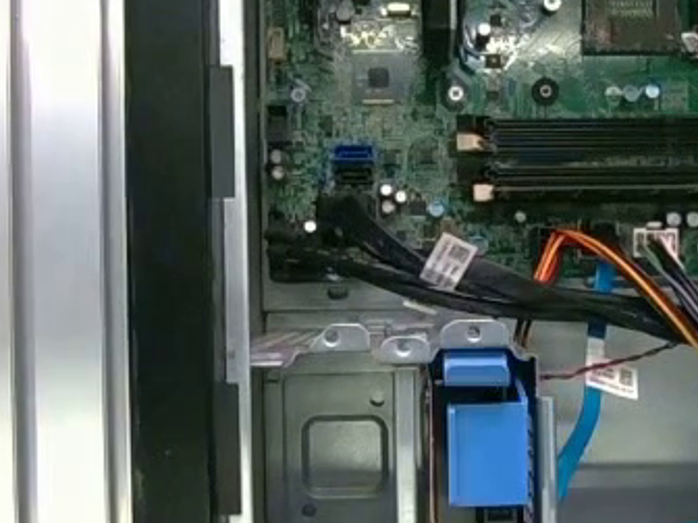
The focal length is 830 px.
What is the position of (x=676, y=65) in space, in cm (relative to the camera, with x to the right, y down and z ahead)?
(14.1, -8.5, 34.3)

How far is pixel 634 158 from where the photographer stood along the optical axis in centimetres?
33.8

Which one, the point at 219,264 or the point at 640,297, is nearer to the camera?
the point at 219,264

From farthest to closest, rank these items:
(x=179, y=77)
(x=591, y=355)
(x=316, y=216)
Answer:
(x=316, y=216), (x=591, y=355), (x=179, y=77)

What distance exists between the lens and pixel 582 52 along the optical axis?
34.6 cm

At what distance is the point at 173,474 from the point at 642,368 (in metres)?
0.24

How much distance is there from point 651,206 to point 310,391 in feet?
0.55

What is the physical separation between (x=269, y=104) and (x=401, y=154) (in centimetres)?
5.8

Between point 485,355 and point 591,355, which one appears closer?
point 485,355

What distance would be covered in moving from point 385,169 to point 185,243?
167mm

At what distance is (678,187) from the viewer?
0.33 m

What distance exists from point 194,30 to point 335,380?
0.20 meters

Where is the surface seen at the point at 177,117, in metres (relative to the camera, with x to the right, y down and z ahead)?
(-0.039, -0.033, 0.198)

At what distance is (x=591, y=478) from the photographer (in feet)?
1.18

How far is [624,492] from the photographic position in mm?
358

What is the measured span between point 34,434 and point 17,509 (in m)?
0.03

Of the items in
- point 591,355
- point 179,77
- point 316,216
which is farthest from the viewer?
point 316,216

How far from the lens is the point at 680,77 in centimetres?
34.3

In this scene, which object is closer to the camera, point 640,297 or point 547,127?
point 640,297

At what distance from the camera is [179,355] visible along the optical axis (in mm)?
196

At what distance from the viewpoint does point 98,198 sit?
0.38 m

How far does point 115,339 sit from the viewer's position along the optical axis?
1.241 feet

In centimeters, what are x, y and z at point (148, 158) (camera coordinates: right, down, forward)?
(-4.6, -2.4, 19.7)
